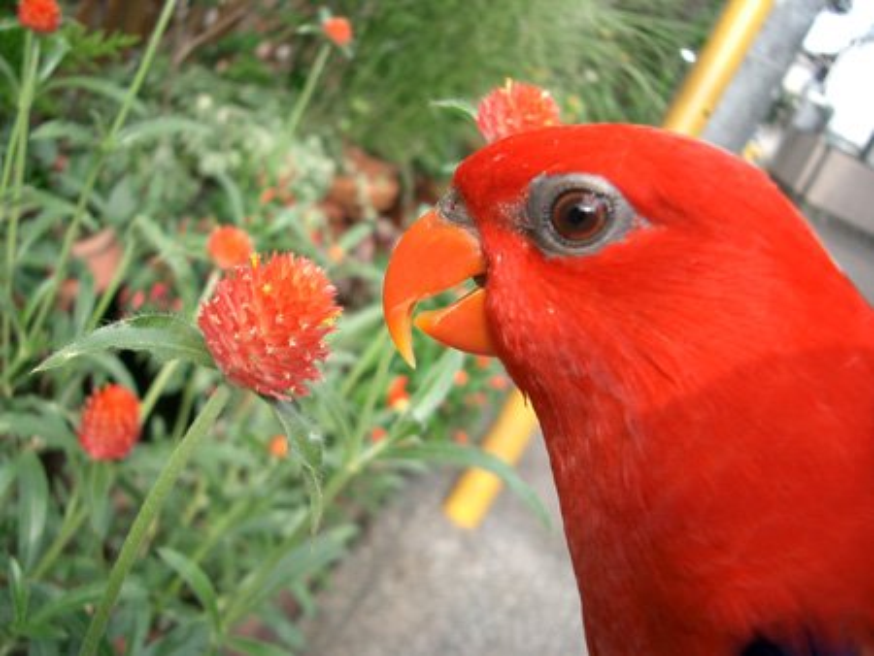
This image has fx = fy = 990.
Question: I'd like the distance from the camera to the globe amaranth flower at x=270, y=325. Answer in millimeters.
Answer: 155

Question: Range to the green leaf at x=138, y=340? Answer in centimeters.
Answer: 15.0

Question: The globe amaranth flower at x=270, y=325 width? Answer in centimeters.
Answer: 2.1

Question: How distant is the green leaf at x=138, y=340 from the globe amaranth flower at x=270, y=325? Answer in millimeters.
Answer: 20

